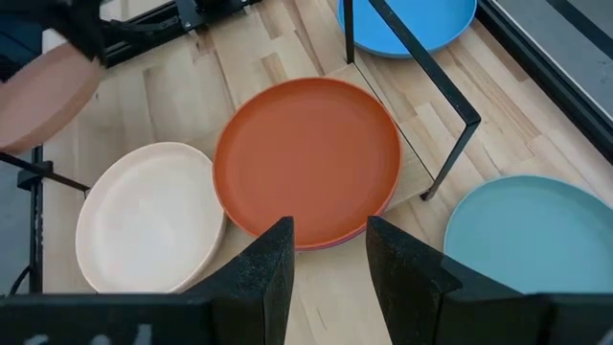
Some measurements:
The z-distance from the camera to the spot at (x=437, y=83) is 23.6 cm.
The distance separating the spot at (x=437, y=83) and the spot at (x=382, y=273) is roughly 19.0 cm.
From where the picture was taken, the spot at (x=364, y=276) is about 36.1 cm away.
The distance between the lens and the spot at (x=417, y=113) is 43.3 cm.
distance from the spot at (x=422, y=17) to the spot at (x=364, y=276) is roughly 40.3 cm
